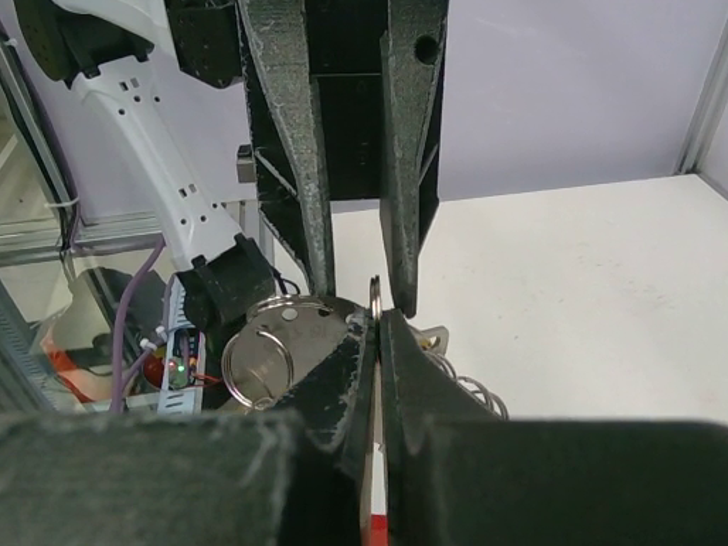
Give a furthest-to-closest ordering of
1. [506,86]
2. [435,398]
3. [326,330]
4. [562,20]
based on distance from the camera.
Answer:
[506,86] > [562,20] > [326,330] > [435,398]

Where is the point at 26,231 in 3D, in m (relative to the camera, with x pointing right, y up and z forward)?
(-0.501, 0.063, 0.829)

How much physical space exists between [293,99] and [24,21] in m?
0.415

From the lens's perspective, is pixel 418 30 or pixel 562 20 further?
pixel 562 20

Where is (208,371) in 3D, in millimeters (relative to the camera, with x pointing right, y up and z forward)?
(-169, -107, 610)

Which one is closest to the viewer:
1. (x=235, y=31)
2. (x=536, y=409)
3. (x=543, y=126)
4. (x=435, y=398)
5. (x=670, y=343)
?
(x=435, y=398)

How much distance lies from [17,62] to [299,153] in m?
0.691

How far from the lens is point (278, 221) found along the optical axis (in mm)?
197

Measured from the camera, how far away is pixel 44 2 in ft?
1.388

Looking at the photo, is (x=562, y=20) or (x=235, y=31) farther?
(x=562, y=20)

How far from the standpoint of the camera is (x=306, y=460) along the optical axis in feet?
0.125

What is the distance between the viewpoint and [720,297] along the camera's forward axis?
0.670 metres

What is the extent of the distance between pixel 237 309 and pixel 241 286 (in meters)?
0.022

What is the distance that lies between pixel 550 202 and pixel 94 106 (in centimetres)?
63.5

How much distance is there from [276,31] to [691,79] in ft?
2.955

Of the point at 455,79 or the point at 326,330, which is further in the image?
the point at 455,79

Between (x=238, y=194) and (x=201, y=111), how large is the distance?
144mm

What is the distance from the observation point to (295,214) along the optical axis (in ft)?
0.642

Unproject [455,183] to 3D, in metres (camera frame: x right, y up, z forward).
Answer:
(0.152, 0.149, 0.904)

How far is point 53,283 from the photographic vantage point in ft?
3.052

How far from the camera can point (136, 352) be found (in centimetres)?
66.9

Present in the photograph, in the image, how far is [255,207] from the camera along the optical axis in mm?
851

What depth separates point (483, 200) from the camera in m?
0.849
